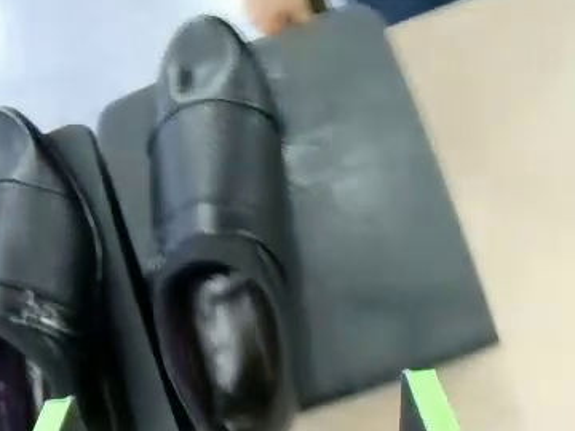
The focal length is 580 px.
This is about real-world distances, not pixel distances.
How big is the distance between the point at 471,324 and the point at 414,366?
0.046 m

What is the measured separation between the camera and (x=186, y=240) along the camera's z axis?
0.290m

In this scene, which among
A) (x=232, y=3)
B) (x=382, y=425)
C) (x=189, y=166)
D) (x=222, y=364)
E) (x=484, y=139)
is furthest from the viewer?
(x=232, y=3)

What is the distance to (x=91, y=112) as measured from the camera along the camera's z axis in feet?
5.411

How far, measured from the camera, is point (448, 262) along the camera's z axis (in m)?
0.365

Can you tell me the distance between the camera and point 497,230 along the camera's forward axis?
1.426 feet

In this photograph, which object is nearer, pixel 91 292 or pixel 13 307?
pixel 13 307

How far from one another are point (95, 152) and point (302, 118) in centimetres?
14.8

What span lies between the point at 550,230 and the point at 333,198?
0.187 meters

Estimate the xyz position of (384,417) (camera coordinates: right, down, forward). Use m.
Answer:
(0.075, 0.151, 0.415)

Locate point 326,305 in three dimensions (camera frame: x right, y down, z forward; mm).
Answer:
(26, 58, 373)

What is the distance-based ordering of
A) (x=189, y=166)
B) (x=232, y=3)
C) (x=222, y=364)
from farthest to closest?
(x=232, y=3), (x=189, y=166), (x=222, y=364)

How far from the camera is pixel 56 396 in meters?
0.304

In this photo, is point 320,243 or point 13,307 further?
point 320,243

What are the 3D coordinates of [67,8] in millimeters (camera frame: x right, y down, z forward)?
(-735, -714, 1795)

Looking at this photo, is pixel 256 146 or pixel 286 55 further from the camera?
pixel 286 55

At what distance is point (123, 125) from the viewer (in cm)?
39.2

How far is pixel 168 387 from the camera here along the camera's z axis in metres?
0.388

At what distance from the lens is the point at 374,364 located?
1.206 feet

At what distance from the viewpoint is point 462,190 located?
1.471 ft

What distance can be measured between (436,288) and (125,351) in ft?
0.708

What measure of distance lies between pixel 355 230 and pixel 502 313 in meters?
0.144

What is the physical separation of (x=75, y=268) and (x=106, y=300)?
0.039m
